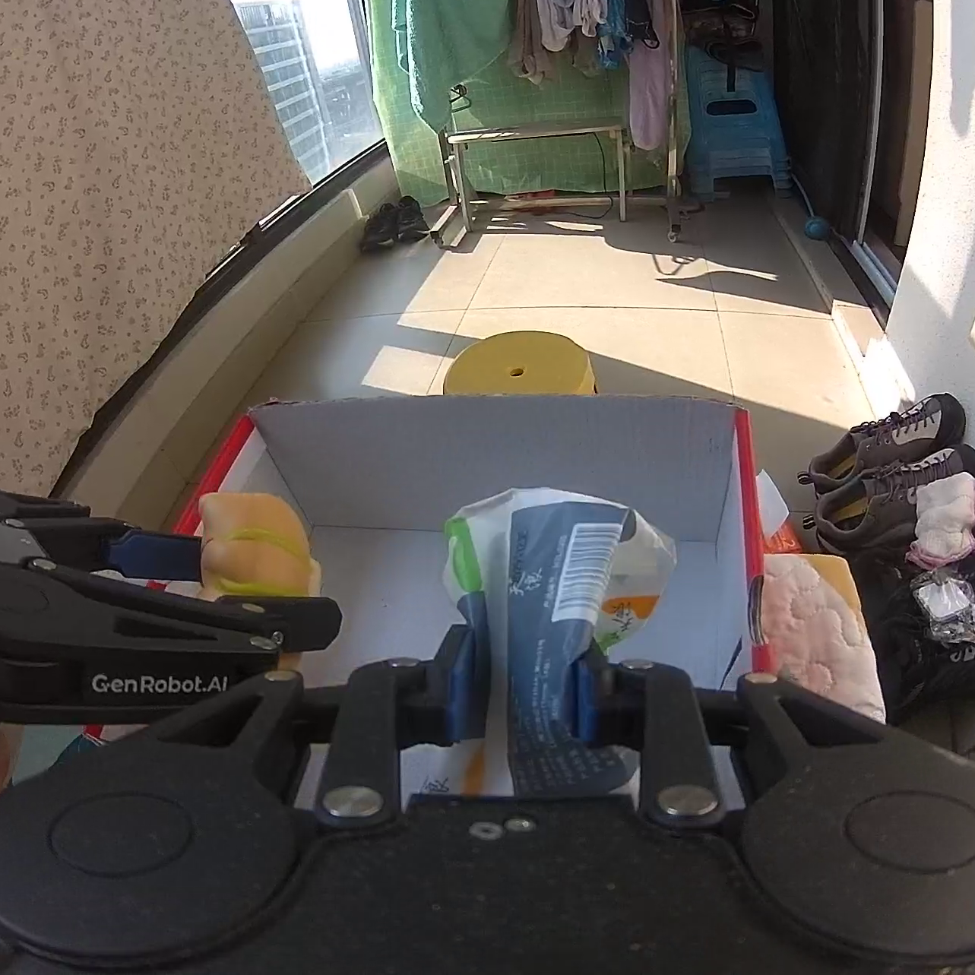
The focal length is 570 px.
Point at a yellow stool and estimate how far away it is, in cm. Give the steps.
Pixel: (523, 362)
Endpoints: (453, 363), (589, 362)
Span in the image = sqrt((589 - 453)**2 + (363 - 362)**2) = 136 px
Real span ~ 19.8 cm
Depth = focal length * real span / span in the image = 570 * 19.8 / 136 = 83.0 cm
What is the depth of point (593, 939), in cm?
3.8
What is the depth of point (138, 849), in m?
0.040
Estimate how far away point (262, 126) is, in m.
0.923
